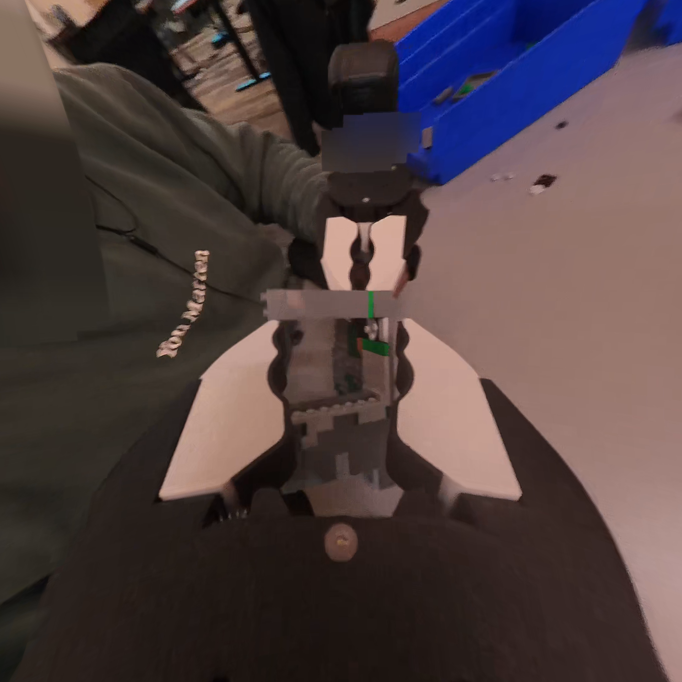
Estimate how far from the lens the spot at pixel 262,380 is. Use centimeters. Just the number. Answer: 9.0
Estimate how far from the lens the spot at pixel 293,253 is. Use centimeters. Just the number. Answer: 46.8
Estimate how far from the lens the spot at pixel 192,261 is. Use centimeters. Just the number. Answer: 30.4
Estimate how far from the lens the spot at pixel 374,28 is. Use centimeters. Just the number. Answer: 57.3
